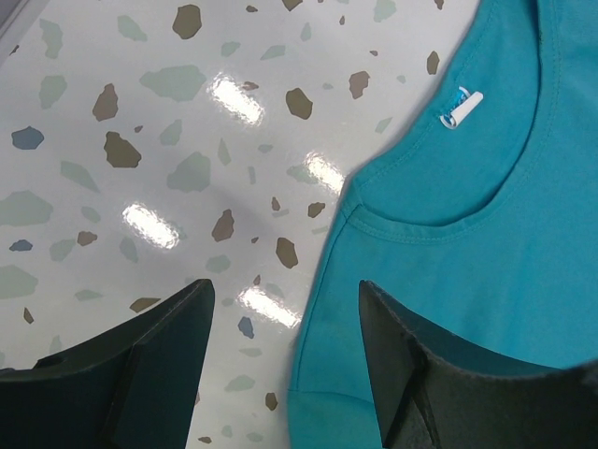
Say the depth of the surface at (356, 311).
247 mm
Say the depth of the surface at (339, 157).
228 mm
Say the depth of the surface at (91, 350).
78 mm
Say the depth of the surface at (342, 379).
253 mm
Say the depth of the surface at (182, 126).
209 mm
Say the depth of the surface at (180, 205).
217 mm
